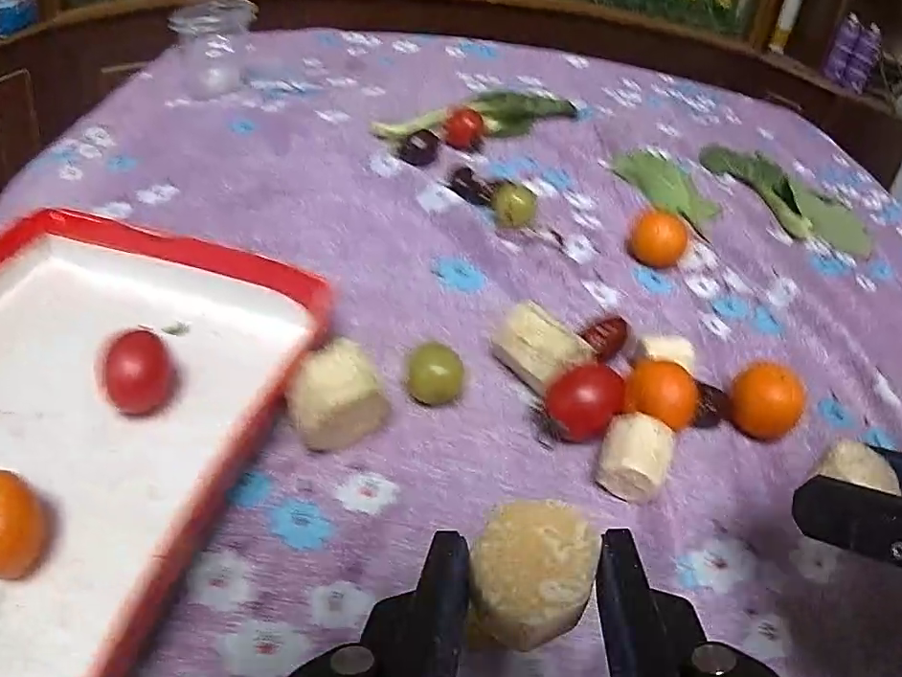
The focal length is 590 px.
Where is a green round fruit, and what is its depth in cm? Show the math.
Position in the image: (434, 371)
Endpoints: (434, 342), (434, 405)
Apparent size = 405 - 342 = 63 px
Physical size ≈ 2.5 cm
Distance = focal length · physical size / apparent size = 590 · 2.5 / 63 = 23.4 cm
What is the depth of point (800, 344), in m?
0.318
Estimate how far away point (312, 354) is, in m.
0.202
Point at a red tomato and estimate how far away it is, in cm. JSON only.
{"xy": [136, 362], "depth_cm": 17.9}
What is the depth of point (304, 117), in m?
0.407
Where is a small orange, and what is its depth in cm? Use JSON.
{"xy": [763, 393], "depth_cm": 24.5}
